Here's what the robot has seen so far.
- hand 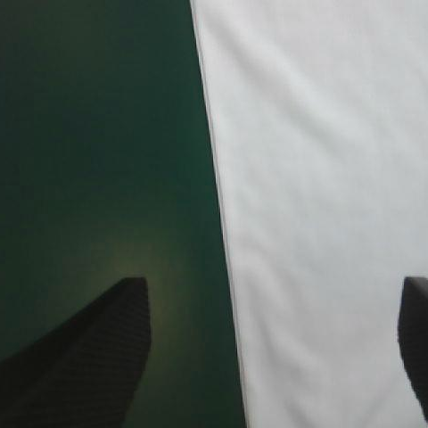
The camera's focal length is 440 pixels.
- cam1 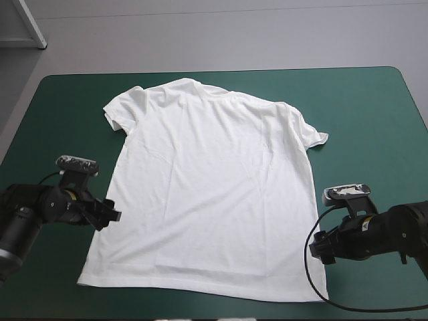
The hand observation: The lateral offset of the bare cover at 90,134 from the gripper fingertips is 10.0 cm left.
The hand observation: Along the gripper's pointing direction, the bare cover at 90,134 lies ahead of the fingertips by 13.7 cm.
